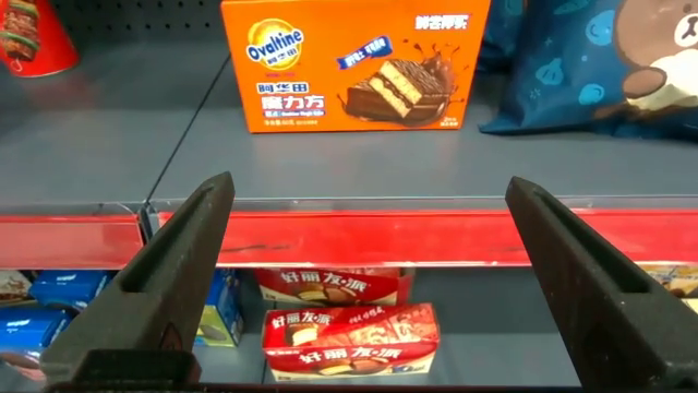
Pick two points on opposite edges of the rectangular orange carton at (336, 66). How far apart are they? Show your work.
True span ≈ 17.8 cm
Edges: (233, 66), (474, 66)
Span in the image = 474 - 233 = 241 px
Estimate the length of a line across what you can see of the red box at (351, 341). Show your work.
True span ≈ 24.0 cm
Edges: (263, 346), (438, 337)
Span in the image = sqrt((438 - 263)^2 + (346 - 337)^2) = 175 px
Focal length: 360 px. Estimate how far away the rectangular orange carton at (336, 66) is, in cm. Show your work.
Distance from the camera = focal length * true span / span in the image = 360 * 17.8 / 241 = 26.6 cm
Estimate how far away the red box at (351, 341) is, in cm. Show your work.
Distance from the camera = focal length * true span / span in the image = 360 * 24.0 / 175 = 49.4 cm
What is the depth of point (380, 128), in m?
0.299
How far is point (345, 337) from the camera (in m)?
0.488
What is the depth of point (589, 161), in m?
0.264
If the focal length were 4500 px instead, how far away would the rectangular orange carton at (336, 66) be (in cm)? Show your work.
Distance from the camera = focal length * true span / span in the image = 4500 * 17.8 / 241 = 332.4 cm
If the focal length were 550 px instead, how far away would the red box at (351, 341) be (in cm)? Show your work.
Distance from the camera = focal length * true span / span in the image = 550 * 24.0 / 175 = 75.4 cm
